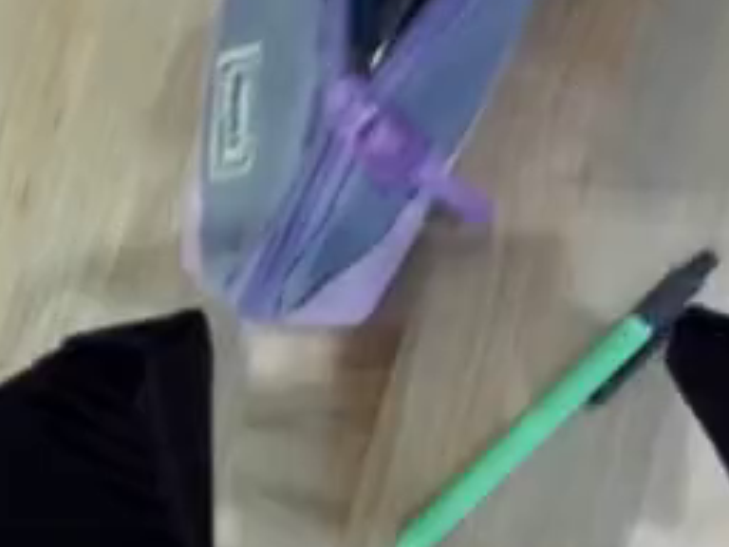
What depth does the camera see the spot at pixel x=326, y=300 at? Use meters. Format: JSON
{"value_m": 0.338}

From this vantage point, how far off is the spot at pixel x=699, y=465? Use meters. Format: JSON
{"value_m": 0.369}

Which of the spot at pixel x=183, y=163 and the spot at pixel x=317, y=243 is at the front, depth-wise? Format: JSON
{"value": "spot at pixel x=317, y=243"}

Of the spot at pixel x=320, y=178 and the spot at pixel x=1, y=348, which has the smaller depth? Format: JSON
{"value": "spot at pixel x=320, y=178"}

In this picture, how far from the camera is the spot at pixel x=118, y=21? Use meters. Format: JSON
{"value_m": 0.375}

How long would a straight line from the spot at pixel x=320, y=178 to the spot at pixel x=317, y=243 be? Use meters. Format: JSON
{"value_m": 0.025}

